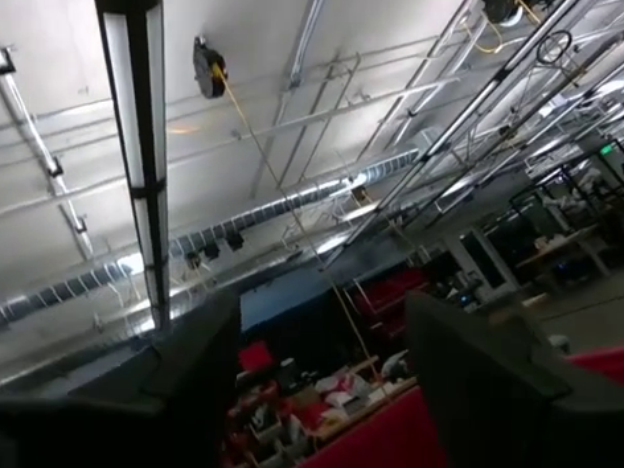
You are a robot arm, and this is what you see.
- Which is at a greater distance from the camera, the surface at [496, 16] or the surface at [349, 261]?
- The surface at [349, 261].
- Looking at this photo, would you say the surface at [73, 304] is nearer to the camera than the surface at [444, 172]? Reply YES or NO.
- YES.
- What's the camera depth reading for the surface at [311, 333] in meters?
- About 5.10 m.
